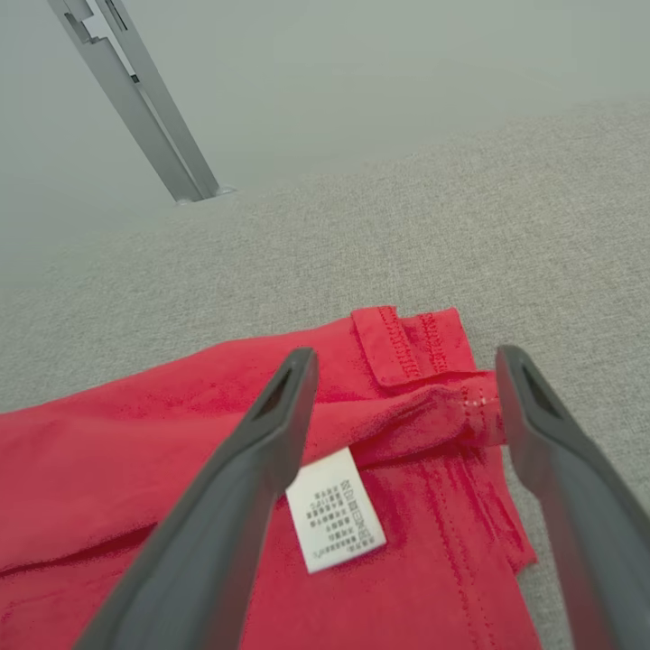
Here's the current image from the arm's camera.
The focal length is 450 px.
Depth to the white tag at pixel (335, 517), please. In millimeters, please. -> 140
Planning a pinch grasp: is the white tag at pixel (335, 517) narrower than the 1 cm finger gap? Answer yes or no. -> no
